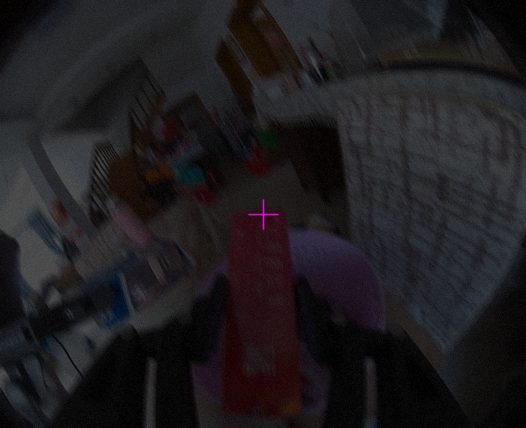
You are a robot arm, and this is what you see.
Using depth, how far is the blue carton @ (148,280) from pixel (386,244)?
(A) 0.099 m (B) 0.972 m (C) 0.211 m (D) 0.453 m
(D)
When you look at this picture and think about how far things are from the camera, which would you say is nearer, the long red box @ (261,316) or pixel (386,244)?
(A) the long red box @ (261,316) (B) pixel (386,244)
(A)
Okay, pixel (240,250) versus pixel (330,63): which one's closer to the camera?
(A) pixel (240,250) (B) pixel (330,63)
(A)
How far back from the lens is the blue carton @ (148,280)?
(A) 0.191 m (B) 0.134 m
(B)
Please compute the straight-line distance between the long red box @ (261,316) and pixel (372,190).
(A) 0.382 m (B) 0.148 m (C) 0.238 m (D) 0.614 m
(A)
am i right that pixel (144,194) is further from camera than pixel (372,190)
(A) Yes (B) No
(A)
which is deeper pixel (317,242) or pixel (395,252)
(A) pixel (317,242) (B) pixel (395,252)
(B)
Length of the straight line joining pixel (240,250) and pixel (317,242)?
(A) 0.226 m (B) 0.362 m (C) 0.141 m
(C)
